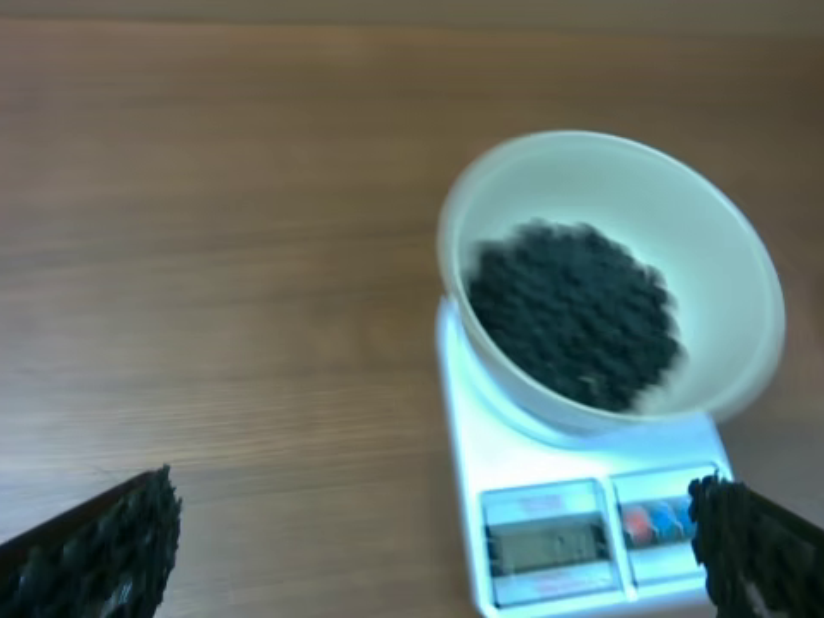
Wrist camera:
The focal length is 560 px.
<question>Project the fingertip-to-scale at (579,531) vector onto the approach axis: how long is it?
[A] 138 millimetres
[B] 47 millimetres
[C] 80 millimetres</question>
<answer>[A]</answer>
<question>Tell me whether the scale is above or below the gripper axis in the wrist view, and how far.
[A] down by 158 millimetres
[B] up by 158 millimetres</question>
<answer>[A]</answer>
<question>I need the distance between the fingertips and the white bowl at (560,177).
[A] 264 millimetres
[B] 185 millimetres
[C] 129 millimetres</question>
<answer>[A]</answer>
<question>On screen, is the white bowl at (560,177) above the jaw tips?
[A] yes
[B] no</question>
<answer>[A]</answer>
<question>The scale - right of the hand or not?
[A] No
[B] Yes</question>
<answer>[B]</answer>
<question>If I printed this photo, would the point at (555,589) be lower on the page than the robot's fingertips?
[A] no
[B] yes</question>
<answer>[B]</answer>
